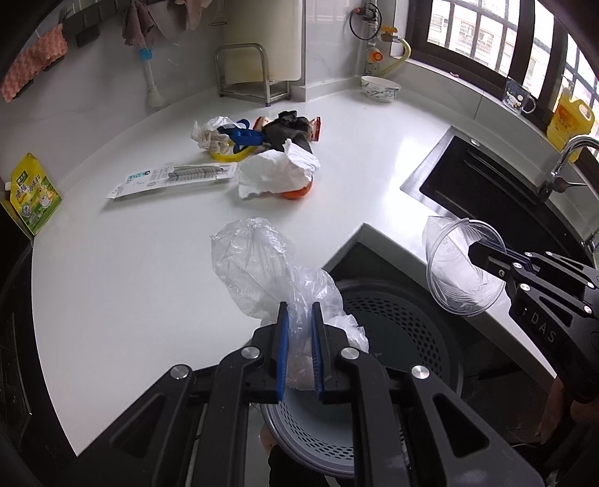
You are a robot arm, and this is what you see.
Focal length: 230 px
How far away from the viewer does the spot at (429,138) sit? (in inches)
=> About 16.2 in.
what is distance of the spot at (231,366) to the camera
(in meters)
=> About 0.069 m.
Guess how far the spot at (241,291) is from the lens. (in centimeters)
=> About 11.3 cm.
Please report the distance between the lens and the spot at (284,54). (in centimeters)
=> About 34.9 cm.
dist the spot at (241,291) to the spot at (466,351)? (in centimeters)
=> About 32.1 cm.
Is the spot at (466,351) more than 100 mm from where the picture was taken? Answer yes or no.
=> Yes.
